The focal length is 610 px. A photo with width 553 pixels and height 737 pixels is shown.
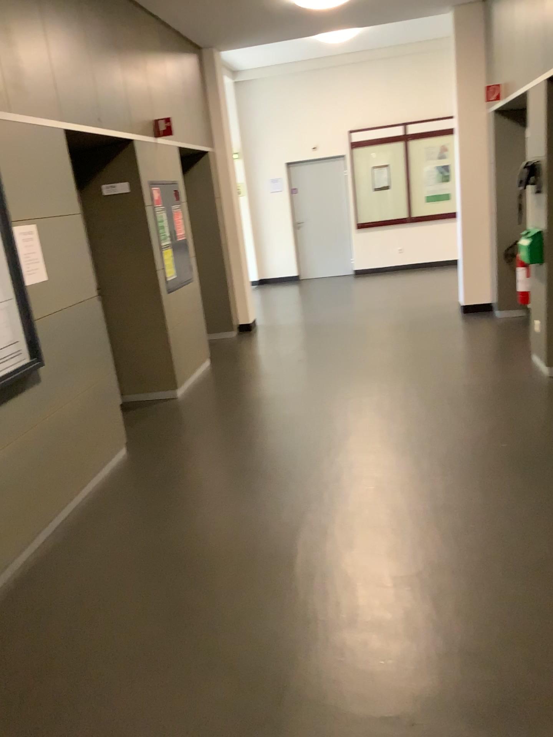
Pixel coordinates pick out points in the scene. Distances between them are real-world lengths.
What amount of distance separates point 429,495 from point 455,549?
49cm

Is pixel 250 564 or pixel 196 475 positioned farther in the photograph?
pixel 196 475

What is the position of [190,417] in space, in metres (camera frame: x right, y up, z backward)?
(-0.64, -0.43, -4.62)

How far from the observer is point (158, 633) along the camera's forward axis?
2355 mm

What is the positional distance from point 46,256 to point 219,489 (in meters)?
1.62

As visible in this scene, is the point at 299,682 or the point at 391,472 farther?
the point at 391,472

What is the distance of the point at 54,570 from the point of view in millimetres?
2857

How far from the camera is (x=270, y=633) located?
2.29 meters

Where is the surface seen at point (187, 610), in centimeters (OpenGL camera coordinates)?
(-36, -101, -247)

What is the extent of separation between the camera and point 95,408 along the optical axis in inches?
151

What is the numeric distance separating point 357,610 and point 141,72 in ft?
14.3

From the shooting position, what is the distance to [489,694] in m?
1.92

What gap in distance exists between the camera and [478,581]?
2.44 metres

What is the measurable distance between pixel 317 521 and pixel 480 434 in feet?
4.39

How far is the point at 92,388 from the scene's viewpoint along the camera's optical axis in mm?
3816

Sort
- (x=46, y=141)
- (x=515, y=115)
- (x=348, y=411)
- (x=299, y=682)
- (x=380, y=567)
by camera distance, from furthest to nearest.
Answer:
(x=515, y=115) > (x=348, y=411) > (x=46, y=141) > (x=380, y=567) > (x=299, y=682)

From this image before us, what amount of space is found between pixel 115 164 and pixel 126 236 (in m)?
0.55

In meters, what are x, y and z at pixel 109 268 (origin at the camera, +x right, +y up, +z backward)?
(-1.32, 0.74, -4.88)

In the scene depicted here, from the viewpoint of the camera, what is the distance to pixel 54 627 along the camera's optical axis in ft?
8.08

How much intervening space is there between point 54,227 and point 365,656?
273cm

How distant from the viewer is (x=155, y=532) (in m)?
3.09

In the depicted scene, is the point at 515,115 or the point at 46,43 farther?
the point at 515,115

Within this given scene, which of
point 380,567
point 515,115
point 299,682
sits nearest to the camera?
point 299,682
